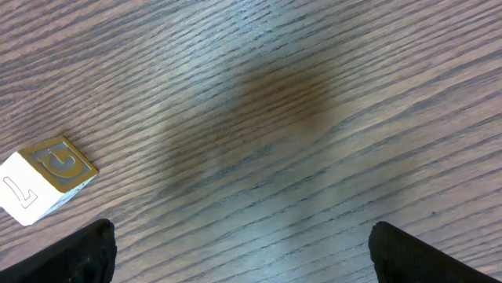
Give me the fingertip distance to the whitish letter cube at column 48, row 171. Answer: approximately 105mm
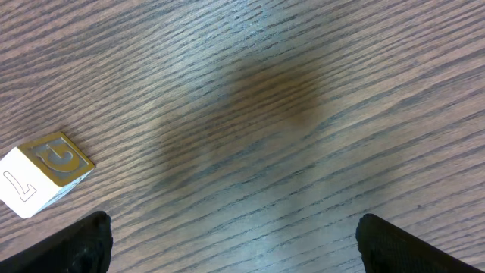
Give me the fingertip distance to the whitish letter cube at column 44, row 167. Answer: approximately 104mm
